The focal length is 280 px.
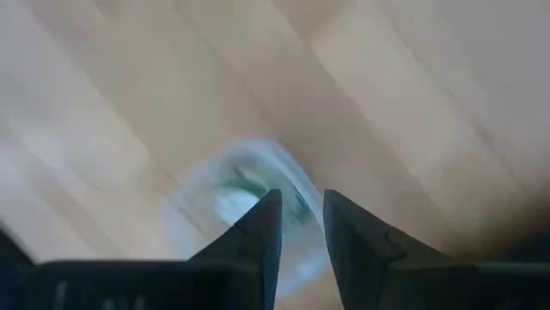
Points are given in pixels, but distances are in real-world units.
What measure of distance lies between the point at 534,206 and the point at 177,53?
24.5 centimetres

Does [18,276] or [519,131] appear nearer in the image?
[519,131]

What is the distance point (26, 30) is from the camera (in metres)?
0.213

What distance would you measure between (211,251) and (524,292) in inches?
2.01

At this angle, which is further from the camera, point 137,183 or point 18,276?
point 18,276

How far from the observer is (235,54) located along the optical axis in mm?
184

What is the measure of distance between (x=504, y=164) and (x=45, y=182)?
0.350m

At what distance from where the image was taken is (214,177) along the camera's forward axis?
0.684 feet

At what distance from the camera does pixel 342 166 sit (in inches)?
7.29

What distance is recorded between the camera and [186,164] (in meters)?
0.211

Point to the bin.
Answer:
[245,202]

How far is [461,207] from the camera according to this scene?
0.174 m

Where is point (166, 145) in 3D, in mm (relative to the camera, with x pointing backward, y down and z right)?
(-211, -7, -82)

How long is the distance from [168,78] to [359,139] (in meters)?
0.139

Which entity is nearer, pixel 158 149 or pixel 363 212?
pixel 363 212

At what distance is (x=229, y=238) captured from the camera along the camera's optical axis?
6.5cm

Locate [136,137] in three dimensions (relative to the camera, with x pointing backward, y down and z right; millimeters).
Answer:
(-215, -13, -107)

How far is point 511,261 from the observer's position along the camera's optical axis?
0.541 feet
